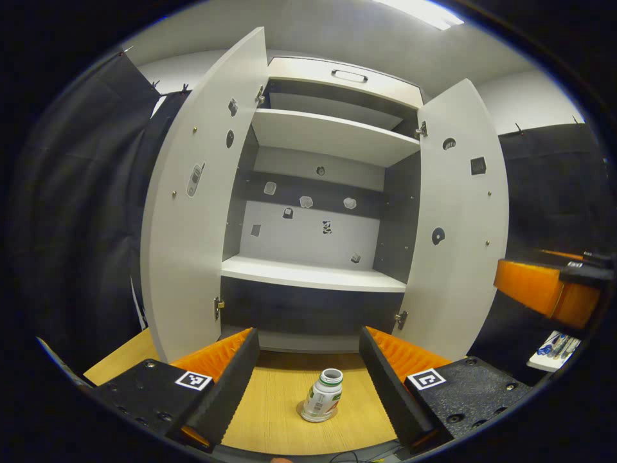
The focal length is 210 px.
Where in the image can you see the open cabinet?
(312,273)

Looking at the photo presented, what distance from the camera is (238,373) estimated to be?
0.086 meters

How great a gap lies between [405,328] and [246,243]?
0.582m

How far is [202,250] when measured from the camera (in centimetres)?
30.6

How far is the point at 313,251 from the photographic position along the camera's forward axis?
721 millimetres

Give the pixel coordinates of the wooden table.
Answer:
(274, 411)

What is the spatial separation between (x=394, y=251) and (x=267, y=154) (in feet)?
1.897

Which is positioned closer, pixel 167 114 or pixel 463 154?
pixel 463 154

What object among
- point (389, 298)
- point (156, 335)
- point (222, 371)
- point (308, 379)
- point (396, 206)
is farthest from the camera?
point (396, 206)

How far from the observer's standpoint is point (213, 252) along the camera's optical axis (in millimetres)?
360

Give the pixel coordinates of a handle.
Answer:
(349, 76)

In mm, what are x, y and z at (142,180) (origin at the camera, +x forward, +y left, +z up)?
(735, 817, 290)

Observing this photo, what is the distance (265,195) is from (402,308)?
58.5 cm

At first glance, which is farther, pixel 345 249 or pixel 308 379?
pixel 345 249

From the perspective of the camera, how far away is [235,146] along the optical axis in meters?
0.376

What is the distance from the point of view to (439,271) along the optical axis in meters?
0.358

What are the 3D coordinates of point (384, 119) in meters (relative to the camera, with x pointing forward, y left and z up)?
(0.614, -0.276, 0.466)

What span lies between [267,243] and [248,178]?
26.1cm

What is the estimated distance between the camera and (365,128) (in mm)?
468

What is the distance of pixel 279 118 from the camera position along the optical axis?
471 mm

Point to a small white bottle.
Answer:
(322, 395)
